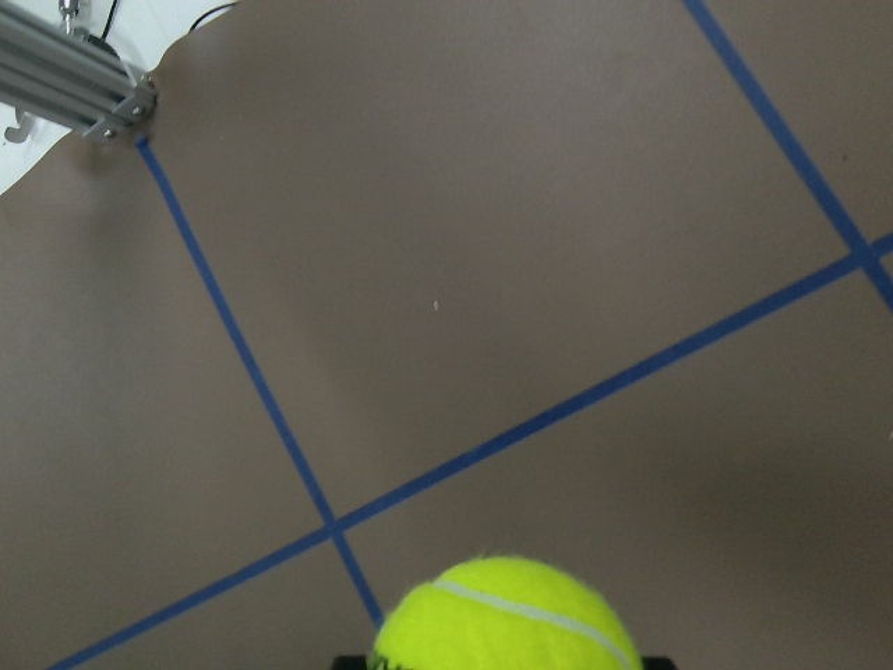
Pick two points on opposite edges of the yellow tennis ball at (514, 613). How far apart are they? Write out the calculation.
Physical span: about 5.1 cm
Opposite edges: (391, 613), (614, 613)
Span in pixels = 614 - 391 = 223 px
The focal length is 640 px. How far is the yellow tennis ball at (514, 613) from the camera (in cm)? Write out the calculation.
Distance = focal length * physical span / span in pixels = 640 * 5.1 / 223 = 14.6 cm
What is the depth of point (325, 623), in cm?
47.5
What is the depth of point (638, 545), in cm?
41.0
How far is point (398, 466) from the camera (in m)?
0.460
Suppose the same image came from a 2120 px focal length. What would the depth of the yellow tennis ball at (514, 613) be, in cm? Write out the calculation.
Distance = focal length * physical span / span in pixels = 2120 * 5.1 / 223 = 48.5 cm
